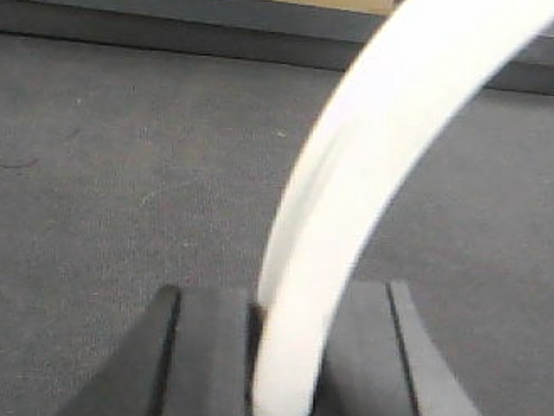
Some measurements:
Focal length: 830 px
The z-distance from the camera to the spot at pixel (10,41) is 871 mm.
Of the spot at pixel (46,300) and the spot at pixel (386,406), the lower depth value goes to the spot at pixel (386,406).
The range from the camera to the spot at pixel (332,336) is 98 mm.
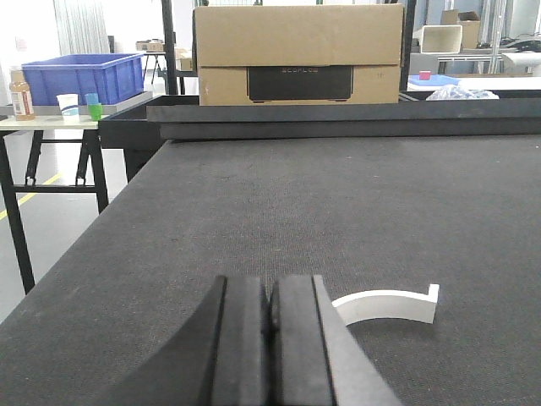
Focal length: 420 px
The z-distance from the camera to the spot at pixel (92,72) is 1448 mm.
Of the spot at pixel (272,255) and the spot at pixel (209,305), the lower depth value goes to the spot at pixel (209,305).
The range from the camera to the spot at pixel (47,103) is 1478 mm.
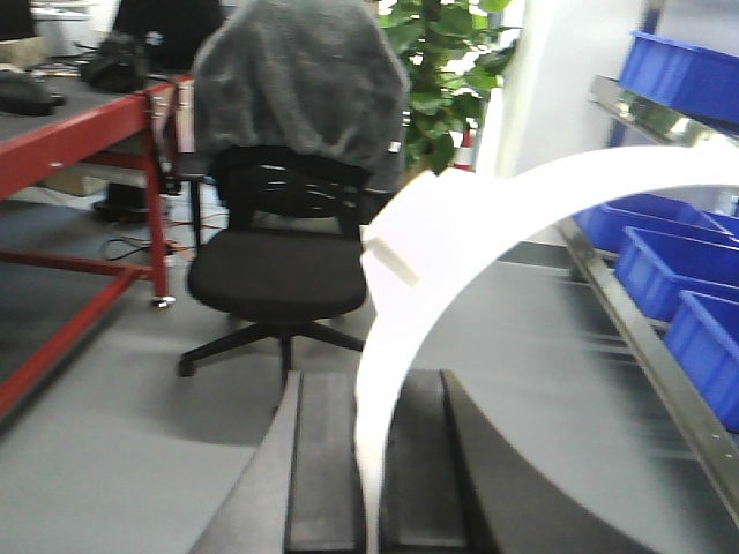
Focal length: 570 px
The z-distance from the camera to the spot at pixel (142,338) is 1870 mm.
Of the spot at pixel (299,92) and the spot at pixel (19,133), the lower depth value goes to the spot at pixel (19,133).
The range from the camera to the spot at pixel (378,470) is 84 mm.
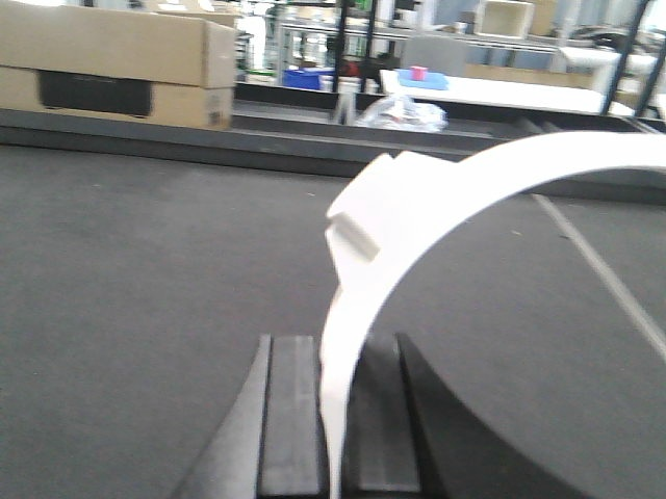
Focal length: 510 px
The z-distance from the camera to the spot at pixel (648,440) is 525 mm.
Of the spot at pixel (33,452) and the spot at pixel (282,316), the lower depth value goes to the spot at pixel (33,452).
The range from the camera to the spot at pixel (617,481) is 478 mm.
